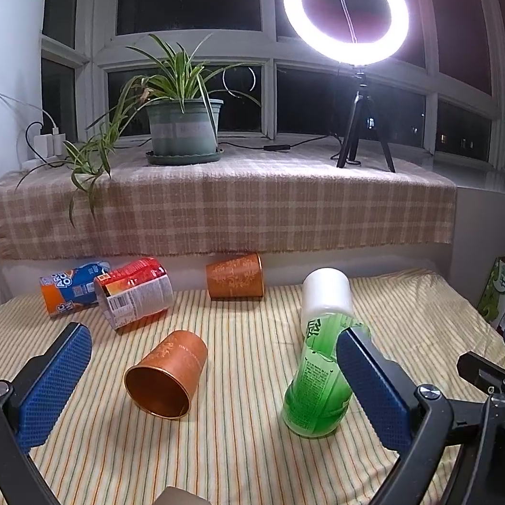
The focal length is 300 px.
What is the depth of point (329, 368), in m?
0.20
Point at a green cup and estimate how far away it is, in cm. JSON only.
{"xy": [321, 386], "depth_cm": 20.9}
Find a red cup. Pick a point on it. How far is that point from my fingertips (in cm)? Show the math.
Where the fingertips would meet: pixel (210, 321), depth ≈ 13.1 cm
Red cup: pixel (134, 293), depth ≈ 38.6 cm
Forward = object depth - fingertip depth = 38.6 - 13.1 = 25.5 cm
Right of the fingertips ≈ -10.3 cm
Down from the fingertips ≈ 3.2 cm
Straight-line distance = √(forward² + right² + down²) = √(25.5² + (-10.3)² + 3.2²) = 27.7 cm
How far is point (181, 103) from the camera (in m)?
0.47
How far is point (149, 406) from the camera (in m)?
0.28
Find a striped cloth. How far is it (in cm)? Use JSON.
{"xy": [235, 458], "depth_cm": 22.4}
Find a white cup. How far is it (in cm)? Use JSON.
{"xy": [327, 295], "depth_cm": 35.6}
